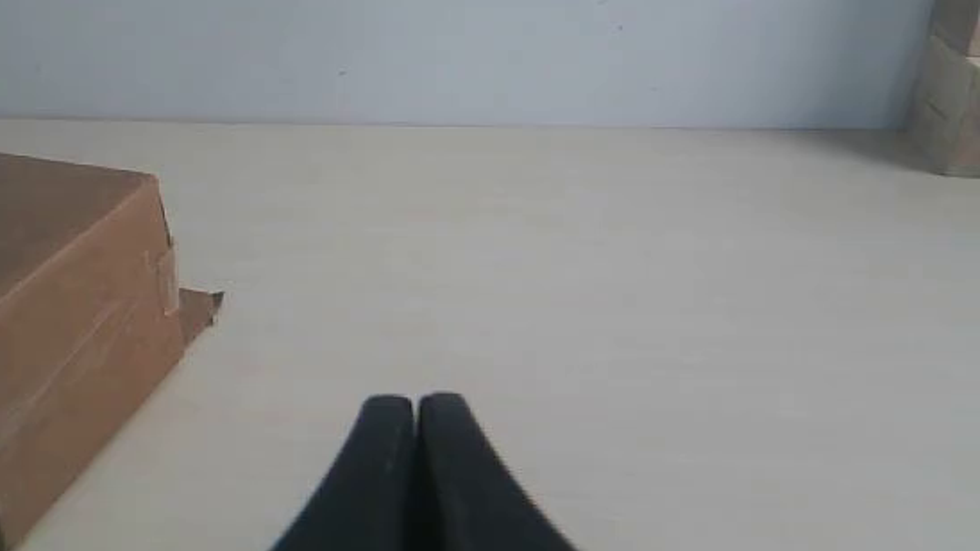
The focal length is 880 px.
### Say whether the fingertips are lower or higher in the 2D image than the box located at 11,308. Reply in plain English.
The fingertips are lower in the 2D image.

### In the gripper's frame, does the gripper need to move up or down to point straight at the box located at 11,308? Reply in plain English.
It's down in the gripper's frame.

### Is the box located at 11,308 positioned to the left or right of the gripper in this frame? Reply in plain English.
From what I can see, left.

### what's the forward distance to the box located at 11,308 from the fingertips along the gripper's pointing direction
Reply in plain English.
About 199 millimetres along the axis.

